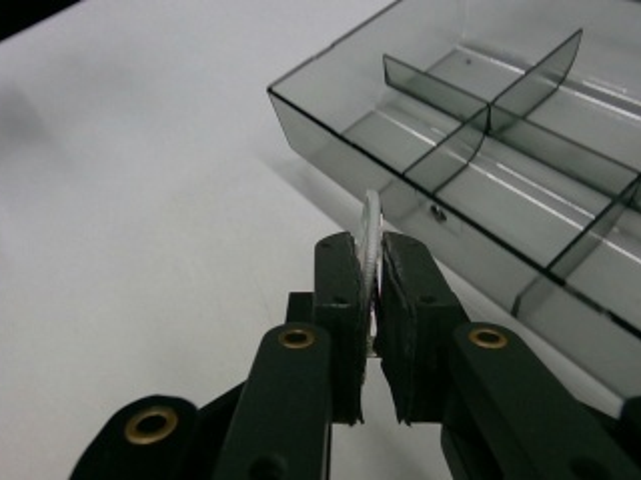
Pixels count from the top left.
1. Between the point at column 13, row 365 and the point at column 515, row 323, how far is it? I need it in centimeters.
19.6 centimeters
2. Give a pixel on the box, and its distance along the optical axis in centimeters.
column 557, row 201, 16.3 centimeters
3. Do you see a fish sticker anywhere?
No
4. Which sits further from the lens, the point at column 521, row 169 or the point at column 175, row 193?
The point at column 175, row 193
